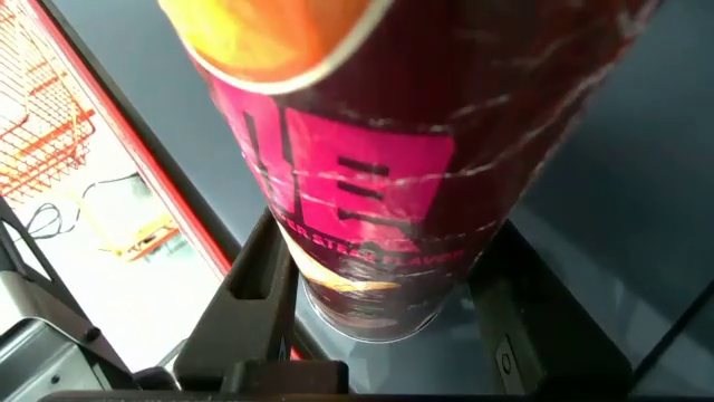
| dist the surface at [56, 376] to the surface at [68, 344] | 2.4 cm |
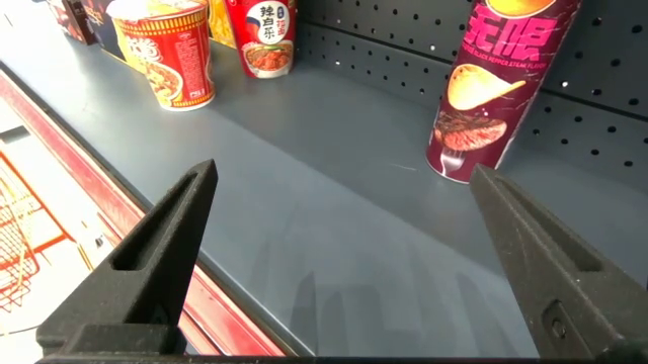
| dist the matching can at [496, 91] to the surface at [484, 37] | 3.9 cm |
